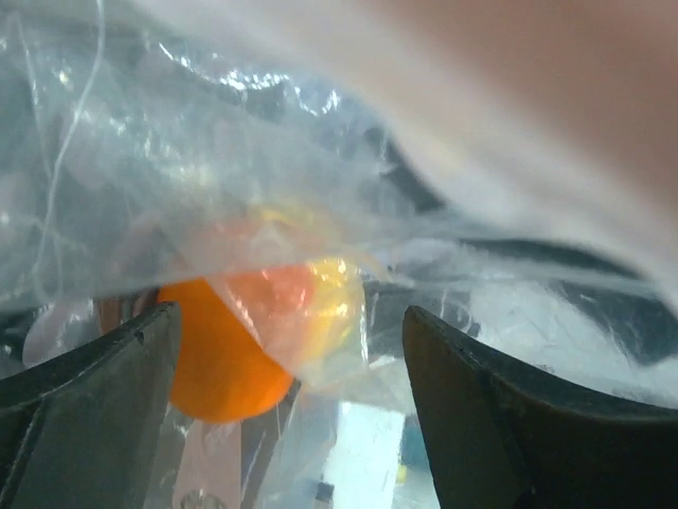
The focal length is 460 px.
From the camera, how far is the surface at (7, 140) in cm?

10.2 centimetres

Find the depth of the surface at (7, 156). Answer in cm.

10.2 centimetres

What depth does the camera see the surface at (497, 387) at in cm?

8.4 centimetres

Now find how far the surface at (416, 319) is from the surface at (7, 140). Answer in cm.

11.7 centimetres

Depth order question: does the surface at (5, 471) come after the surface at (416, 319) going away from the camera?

no

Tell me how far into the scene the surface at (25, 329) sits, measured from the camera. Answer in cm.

11.5 centimetres

